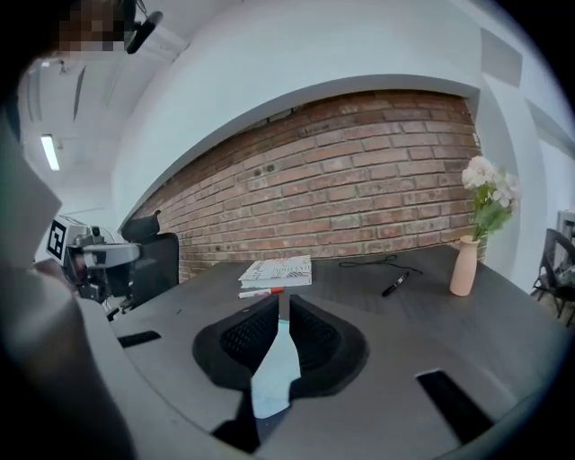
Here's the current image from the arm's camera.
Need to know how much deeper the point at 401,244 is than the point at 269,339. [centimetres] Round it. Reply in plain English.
It's 38 centimeters deeper.
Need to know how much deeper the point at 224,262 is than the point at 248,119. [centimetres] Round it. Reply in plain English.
It's 29 centimeters deeper.
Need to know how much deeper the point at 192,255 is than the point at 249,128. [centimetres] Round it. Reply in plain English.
It's 36 centimeters deeper.
